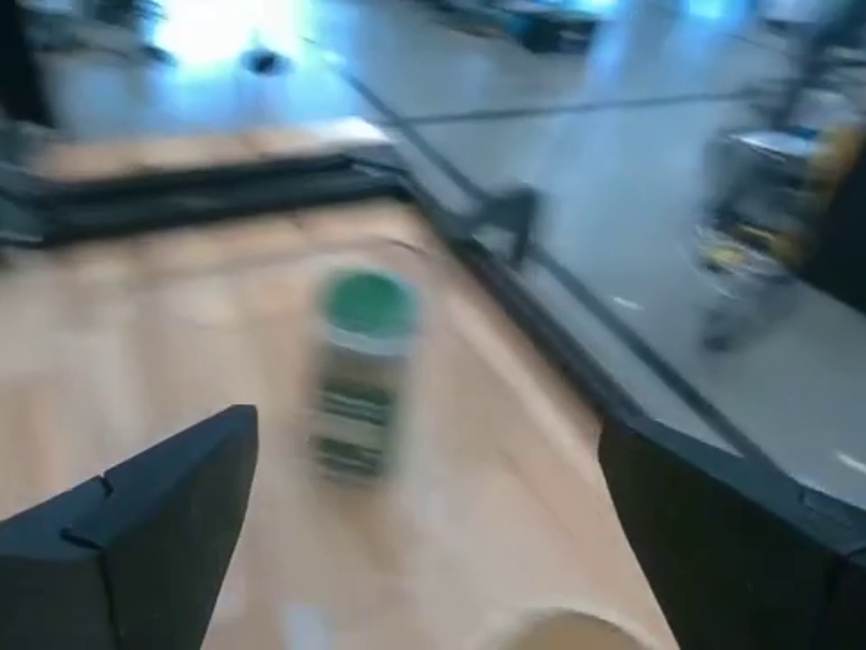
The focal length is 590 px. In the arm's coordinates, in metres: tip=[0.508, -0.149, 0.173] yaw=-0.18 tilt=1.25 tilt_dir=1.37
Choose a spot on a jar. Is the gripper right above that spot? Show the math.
Jar: pixel (350, 378)
Where the gripper would land: below the image
Error right in the image ≈ -0.019 m
Error up in the image ≈ 0.105 m
Image right, in the arm's axes = (cos(yaw), sin(yaw)) = (cos(-0.18), sin(-0.18)) = (0.984, -0.179)
Image up, in the arm's axes = (-sin(yaw), cos(yaw)) = (0.179, 0.984)
Move = error right × image right + error up × image up = -0.019 × (0.984, -0.179) + 0.105 × (0.179, 0.984) = (0.000, 0.107) m
Target = tip + move = (0.508, -0.149) + (0.000, 0.107) = (0.508, -0.042) m
Length of the move = √(0.000² + 0.107²) = 0.107 m
Lined up (within 0.02 m)? 0.107 ≥ 0.02, so no
